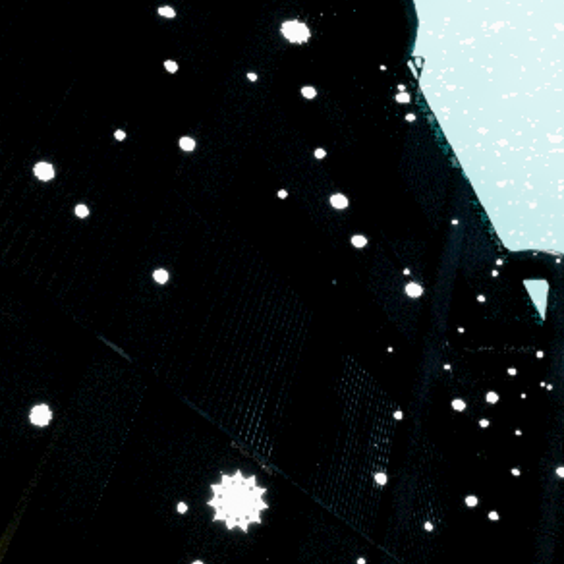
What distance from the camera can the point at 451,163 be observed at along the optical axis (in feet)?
57.1

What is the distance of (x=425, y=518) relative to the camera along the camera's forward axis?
14657 millimetres

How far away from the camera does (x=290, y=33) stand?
3669 millimetres

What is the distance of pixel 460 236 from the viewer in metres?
17.2

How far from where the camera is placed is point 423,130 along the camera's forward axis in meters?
16.3

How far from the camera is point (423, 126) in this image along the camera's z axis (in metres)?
16.4
